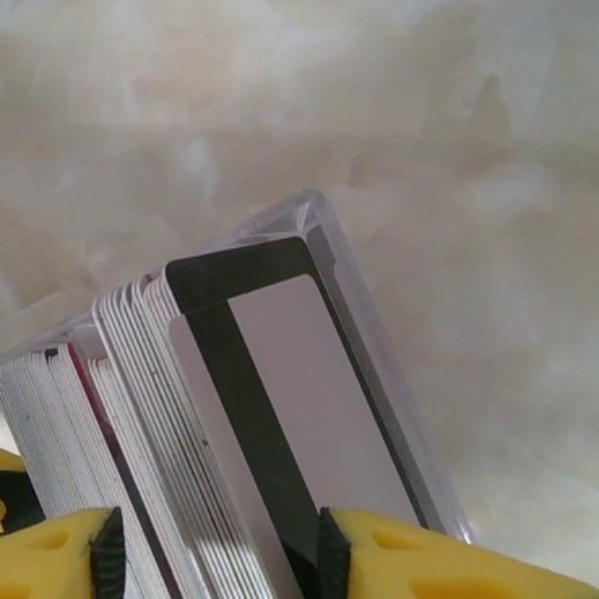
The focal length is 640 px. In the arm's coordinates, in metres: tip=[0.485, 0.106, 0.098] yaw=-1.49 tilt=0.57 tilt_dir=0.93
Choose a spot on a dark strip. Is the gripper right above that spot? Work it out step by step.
Dark strip: at (291, 508)
Spot straight below the gripper: (257, 504)
Offset right in the picture ≈ 0.003 m
Offset up in the picture ≈ -0.003 m
Picture right, in the arm's axes = (cos(yaw), sin(yaw)) = (cos(-1.49), sin(-1.49)) = (0.081, -0.997)
Picture up, in the arm's axes = (-sin(yaw), cos(yaw)) = (0.997, 0.081)
Move = offset right × picture right + offset up × picture up = 0.003 × (0.081, -0.997) + (-0.003) × (0.997, 0.081) = (-0.003, -0.003) m
New position = tip + move = (0.485, 0.106) + (-0.003, -0.003) = (0.482, 0.103) m
Length of the move = √((-0.003)² + (-0.003)²) = 0.004 m
Lined up (within 0.02 m)? 0.004 < 0.02, so yes
